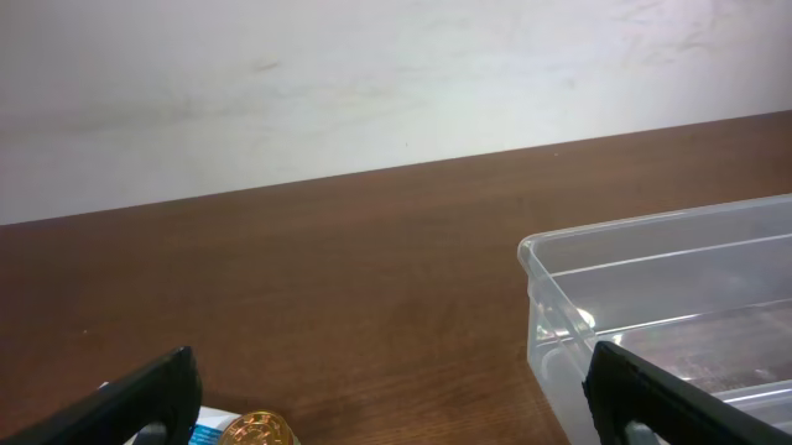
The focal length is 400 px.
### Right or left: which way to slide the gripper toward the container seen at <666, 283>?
right

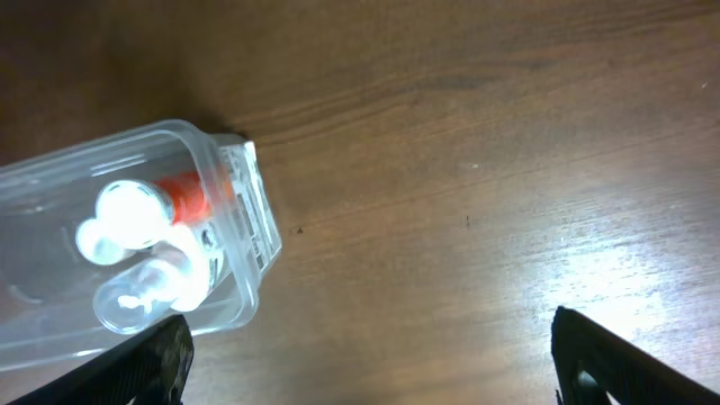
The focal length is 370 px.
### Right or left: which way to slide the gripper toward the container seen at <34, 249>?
left

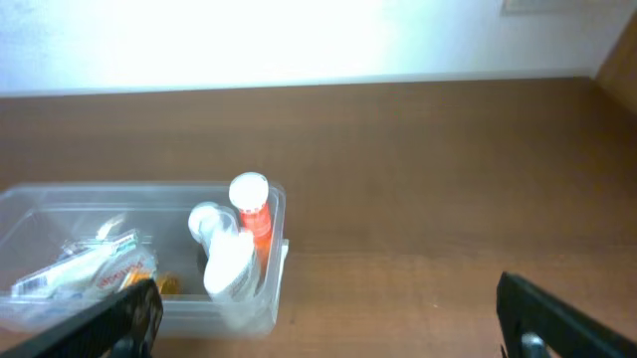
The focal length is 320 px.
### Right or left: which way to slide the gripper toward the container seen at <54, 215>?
left

